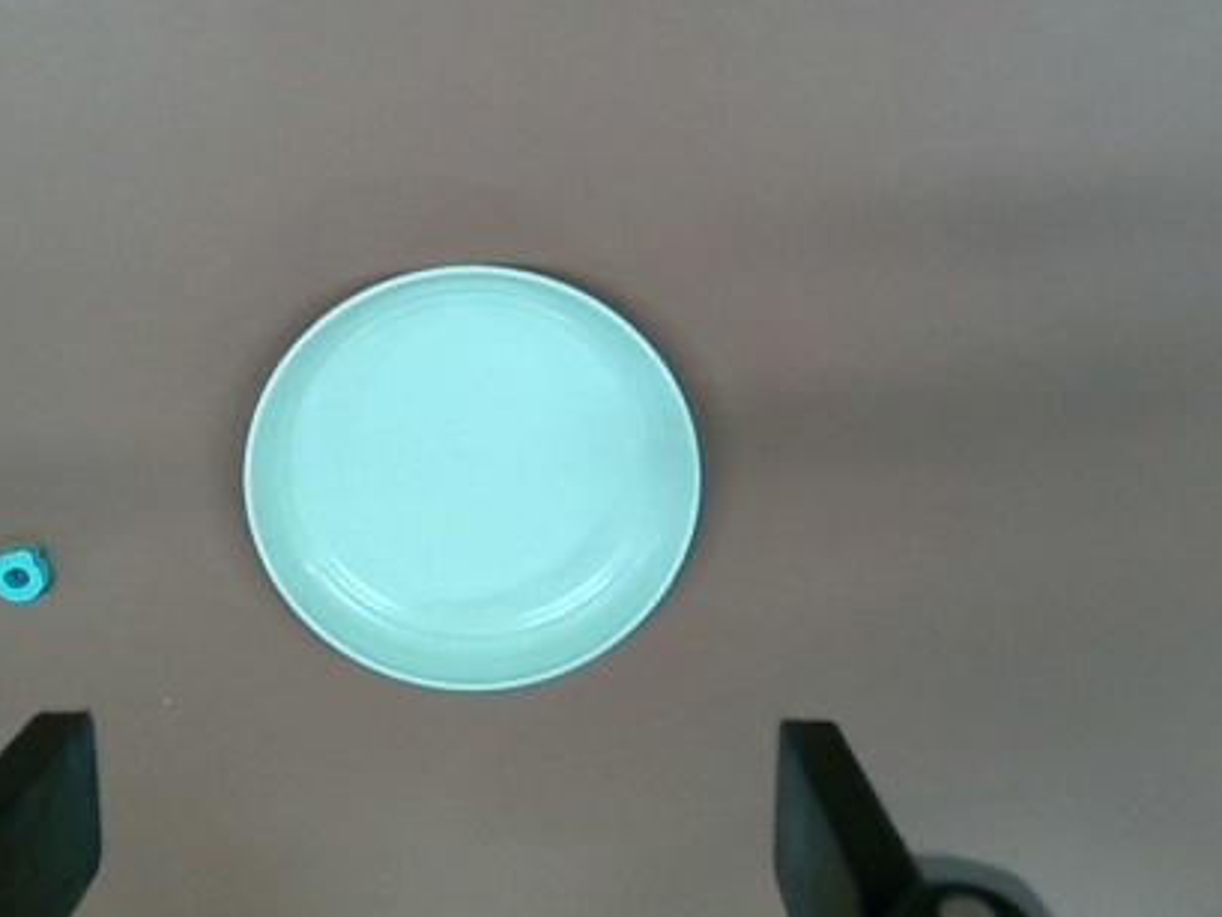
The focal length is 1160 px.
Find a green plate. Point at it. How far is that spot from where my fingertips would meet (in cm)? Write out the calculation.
Where the fingertips would meet: at (448, 745), depth ≈ 16.4 cm
Green plate: at (473, 476), depth ≈ 52.4 cm
Ahead = object depth - fingertip depth = 52.4 - 16.4 = 36.0 cm
Right of the fingertips ≈ -1.2 cm
Down from the fingertips ≈ 0.9 cm
Straight-line distance = √(ahead² + right² + down²) = √(36.0² + (-1.2)² + 0.9²) = 36.0 cm
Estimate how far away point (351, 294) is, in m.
0.507
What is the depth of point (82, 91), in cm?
48.2
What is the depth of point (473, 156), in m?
0.491
